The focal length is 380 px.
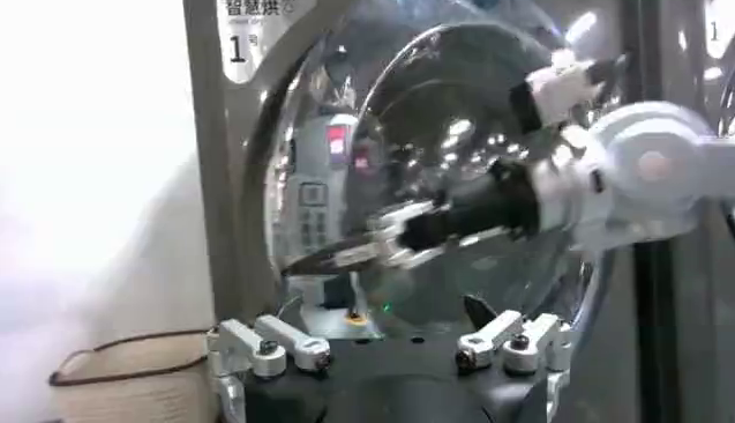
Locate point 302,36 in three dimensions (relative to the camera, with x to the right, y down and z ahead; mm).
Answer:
(-81, -218, 476)

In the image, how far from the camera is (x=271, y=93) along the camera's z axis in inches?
18.53

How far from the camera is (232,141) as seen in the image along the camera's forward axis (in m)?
0.47

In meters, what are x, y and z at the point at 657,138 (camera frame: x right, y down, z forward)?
(0.221, -0.056, 0.288)

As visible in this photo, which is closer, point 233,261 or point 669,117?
point 669,117

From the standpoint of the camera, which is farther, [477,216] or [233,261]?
[233,261]

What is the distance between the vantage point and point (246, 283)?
18.64 inches

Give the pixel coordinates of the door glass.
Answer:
(460, 138)

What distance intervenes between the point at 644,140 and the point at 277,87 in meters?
0.38

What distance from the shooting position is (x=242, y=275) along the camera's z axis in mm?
474

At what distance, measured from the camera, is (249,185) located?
472 millimetres

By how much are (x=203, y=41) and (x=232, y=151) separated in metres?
0.14

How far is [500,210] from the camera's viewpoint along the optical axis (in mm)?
302

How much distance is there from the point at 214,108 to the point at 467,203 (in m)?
0.34

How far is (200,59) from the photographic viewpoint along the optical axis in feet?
1.53

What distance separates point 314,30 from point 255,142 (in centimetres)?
15.8

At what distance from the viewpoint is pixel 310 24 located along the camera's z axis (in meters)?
0.47
